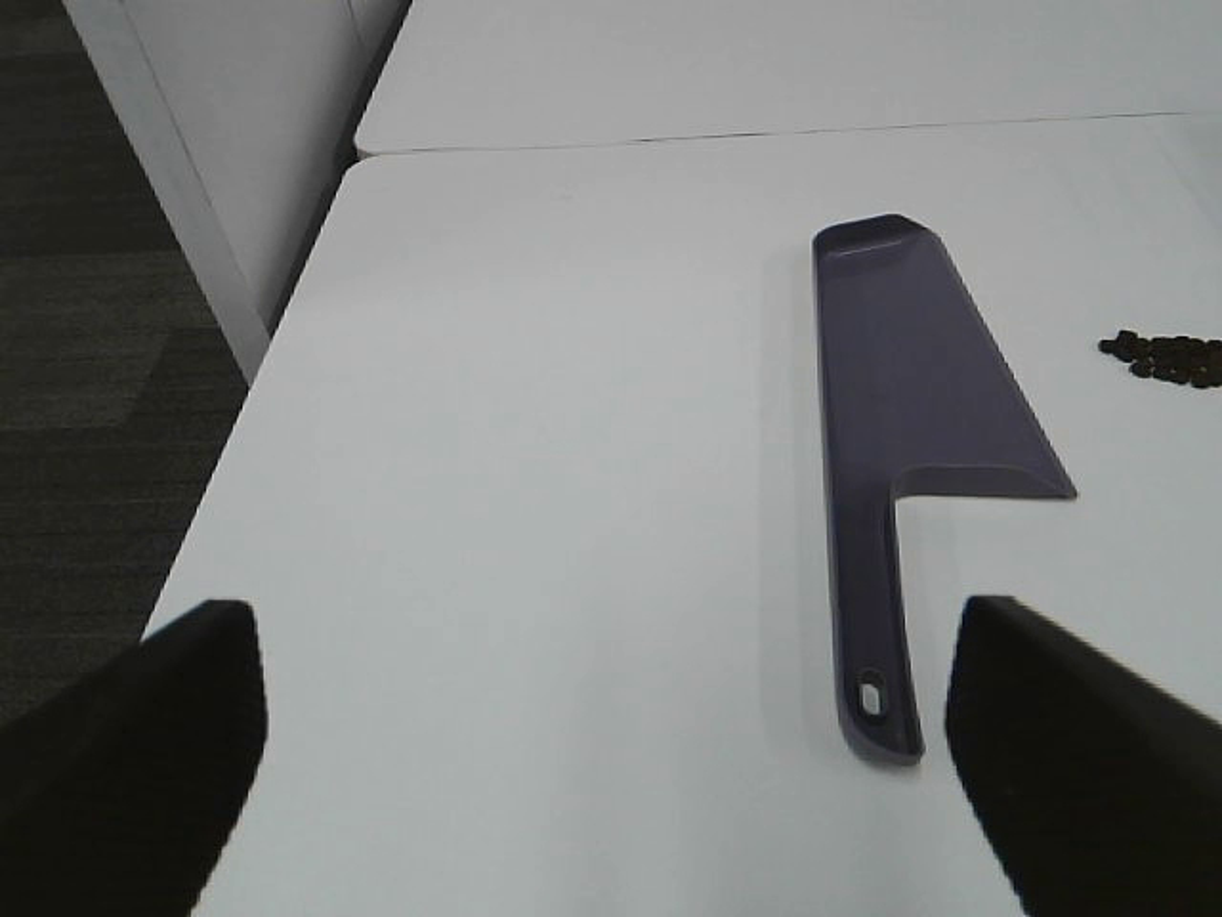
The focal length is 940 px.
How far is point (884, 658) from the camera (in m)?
0.395
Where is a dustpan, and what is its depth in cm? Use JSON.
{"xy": [917, 383], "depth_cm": 51.2}
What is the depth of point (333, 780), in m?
0.381
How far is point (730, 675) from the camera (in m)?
0.402
